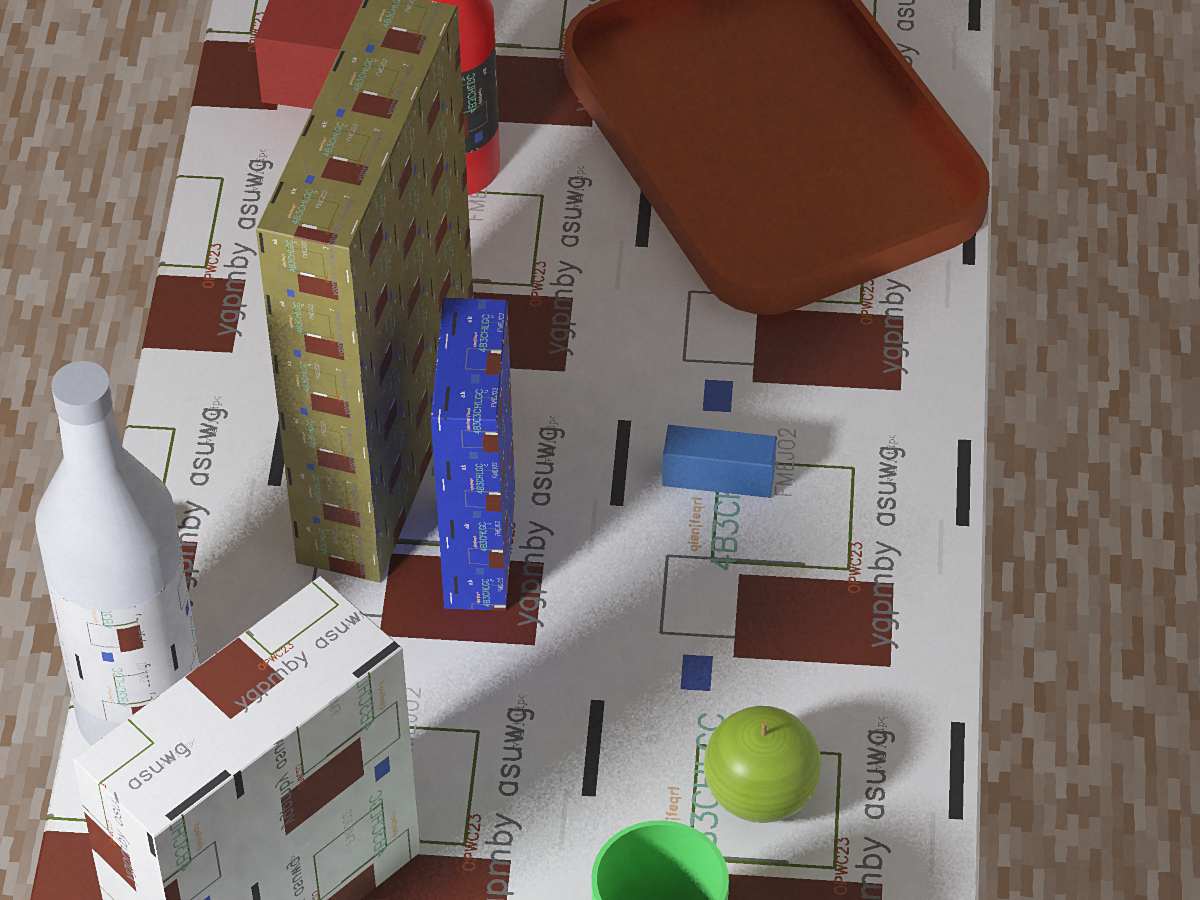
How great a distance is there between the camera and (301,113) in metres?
2.46

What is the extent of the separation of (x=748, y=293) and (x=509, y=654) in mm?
304

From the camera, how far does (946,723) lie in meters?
2.15

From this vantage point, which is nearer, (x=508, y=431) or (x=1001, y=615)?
(x=508, y=431)

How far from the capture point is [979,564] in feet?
7.30

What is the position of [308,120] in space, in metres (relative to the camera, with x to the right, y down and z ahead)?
(-0.161, -0.182, 2.039)

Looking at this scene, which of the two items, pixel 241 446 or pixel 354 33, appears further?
pixel 241 446

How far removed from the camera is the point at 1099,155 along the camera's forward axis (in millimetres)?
3565

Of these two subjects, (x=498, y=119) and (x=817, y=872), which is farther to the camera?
(x=498, y=119)

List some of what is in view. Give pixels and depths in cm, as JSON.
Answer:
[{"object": "box", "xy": [262, 768], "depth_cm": 191.0}]

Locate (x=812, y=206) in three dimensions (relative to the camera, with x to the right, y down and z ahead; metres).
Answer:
(0.138, -0.158, 2.401)

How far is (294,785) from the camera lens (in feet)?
6.38

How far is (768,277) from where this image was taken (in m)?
2.36

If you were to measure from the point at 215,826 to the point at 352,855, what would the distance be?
14.9 cm

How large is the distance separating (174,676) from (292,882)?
0.15 metres

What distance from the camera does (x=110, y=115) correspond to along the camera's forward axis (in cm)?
360.8

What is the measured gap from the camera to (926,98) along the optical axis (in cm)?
243.1

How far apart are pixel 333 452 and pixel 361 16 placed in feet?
0.82
